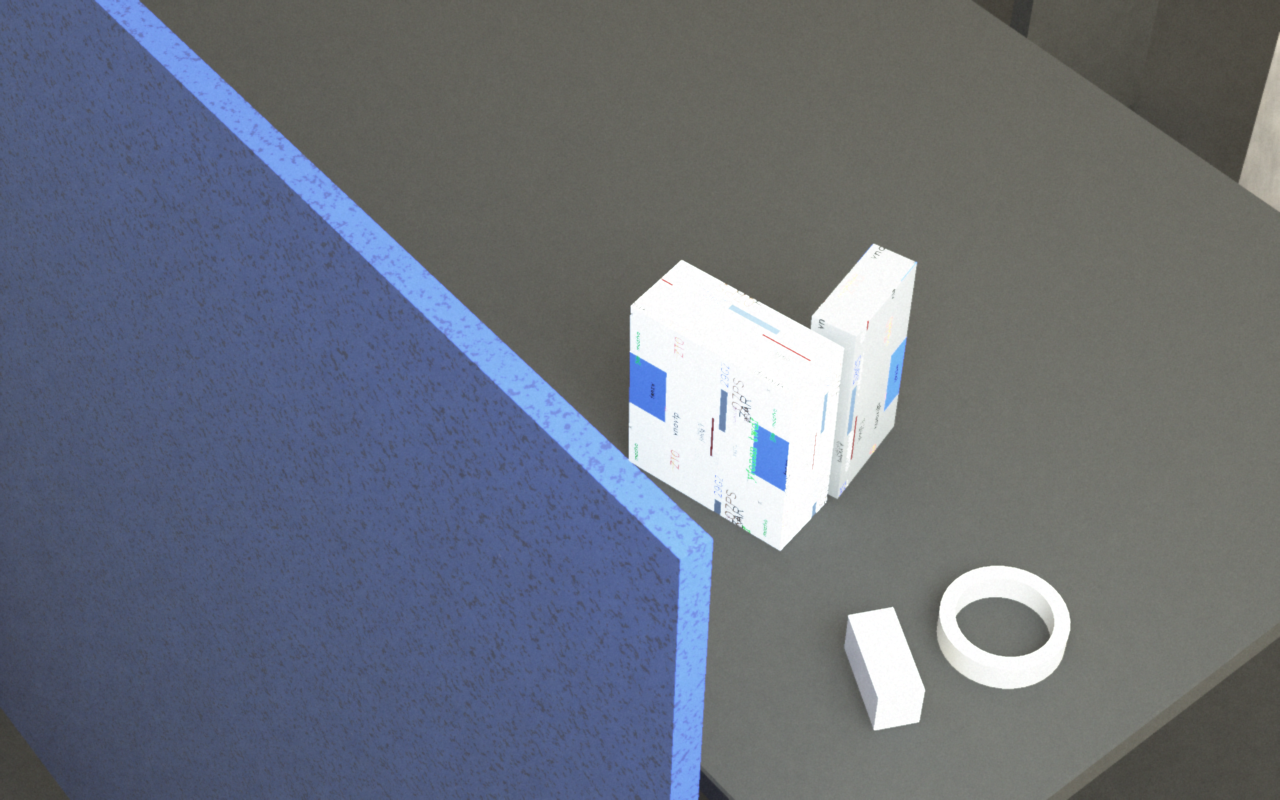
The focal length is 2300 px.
(1) Let me know how far beyond the box seen at (883, 668) the point at (658, 267) sits along the viewing direction. No need to be exact.
Solution: 0.3 m
(2) Depth to the point at (714, 410), please. No need to be exact.
Solution: 1.8 m
(3) Let me know the depth of the point at (230, 577). No need to be exact.
Solution: 1.7 m
(4) How far does the camera sit from the point at (863, 398)? No need to be exact.
Solution: 1.8 m
